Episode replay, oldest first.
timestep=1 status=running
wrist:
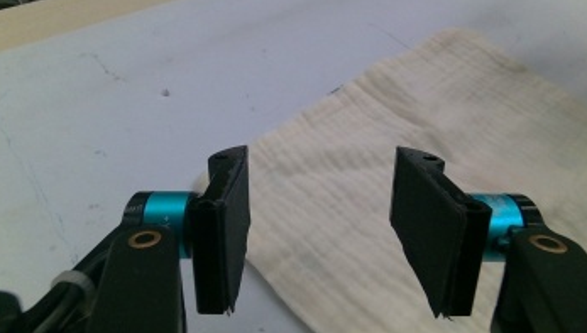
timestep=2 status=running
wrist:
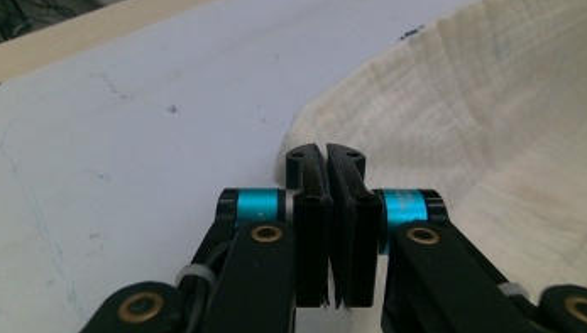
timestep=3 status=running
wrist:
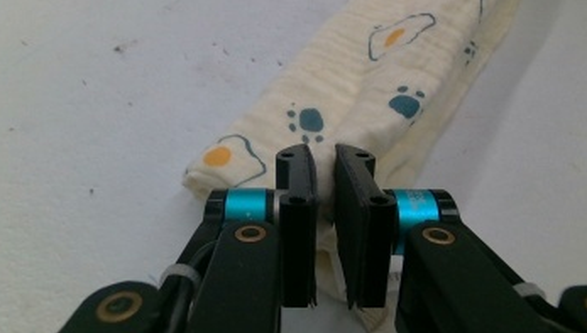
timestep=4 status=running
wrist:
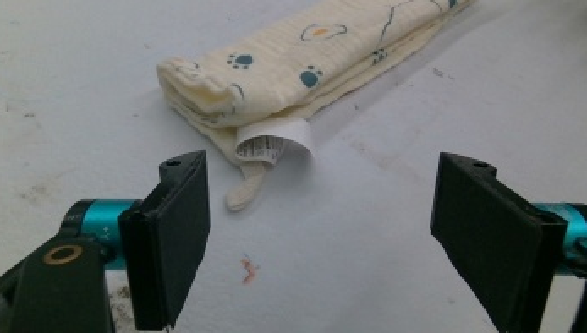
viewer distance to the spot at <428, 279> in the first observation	84 millimeters
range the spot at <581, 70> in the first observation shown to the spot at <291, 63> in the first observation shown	274 millimeters
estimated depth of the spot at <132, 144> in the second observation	211 millimeters
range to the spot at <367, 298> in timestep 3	82 millimeters
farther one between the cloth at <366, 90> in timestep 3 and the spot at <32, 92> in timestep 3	the spot at <32, 92> in timestep 3
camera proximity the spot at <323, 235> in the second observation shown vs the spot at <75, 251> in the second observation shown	the spot at <323, 235> in the second observation shown
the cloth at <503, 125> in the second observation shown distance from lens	209 millimeters
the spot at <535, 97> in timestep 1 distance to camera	304 millimeters
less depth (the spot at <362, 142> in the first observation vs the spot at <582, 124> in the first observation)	the spot at <362, 142> in the first observation
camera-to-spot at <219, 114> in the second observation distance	227 millimeters
